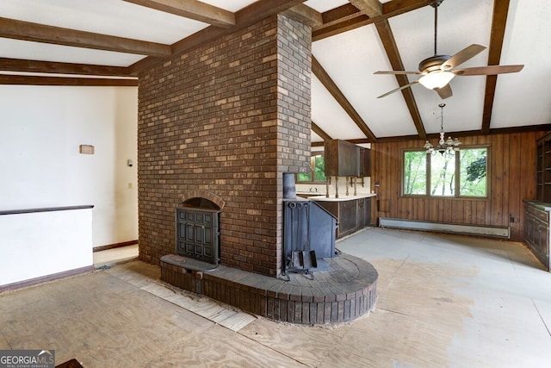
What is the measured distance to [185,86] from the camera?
383 centimetres

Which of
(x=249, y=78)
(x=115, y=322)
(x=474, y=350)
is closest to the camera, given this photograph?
(x=474, y=350)

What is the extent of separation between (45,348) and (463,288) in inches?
179

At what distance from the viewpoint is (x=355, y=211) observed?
696 cm

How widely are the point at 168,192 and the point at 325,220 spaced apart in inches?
95.3

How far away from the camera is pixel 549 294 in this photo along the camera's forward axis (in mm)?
3316

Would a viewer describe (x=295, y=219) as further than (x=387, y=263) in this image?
No

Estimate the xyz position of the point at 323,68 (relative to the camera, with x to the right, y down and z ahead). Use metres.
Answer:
(0.91, -2.19, 5.12)

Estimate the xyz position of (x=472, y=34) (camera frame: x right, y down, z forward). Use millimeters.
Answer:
(2807, -2138, 3846)

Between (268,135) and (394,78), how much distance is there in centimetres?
336

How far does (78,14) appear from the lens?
292 centimetres

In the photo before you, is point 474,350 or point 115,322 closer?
point 474,350

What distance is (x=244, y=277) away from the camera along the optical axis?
2.98 meters

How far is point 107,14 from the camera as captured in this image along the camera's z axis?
2.96 meters

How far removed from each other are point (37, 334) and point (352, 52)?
541cm

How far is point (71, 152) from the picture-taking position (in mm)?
4723

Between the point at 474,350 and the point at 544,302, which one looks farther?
the point at 544,302

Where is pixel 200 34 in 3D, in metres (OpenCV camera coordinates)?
(-0.99, -1.96, 3.53)

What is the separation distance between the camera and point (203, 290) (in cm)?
320

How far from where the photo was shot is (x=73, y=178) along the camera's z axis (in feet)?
15.6

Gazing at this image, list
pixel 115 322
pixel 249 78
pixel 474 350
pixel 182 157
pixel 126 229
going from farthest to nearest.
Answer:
pixel 126 229
pixel 182 157
pixel 249 78
pixel 115 322
pixel 474 350

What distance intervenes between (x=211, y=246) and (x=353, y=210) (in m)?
4.36

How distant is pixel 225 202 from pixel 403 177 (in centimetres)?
581
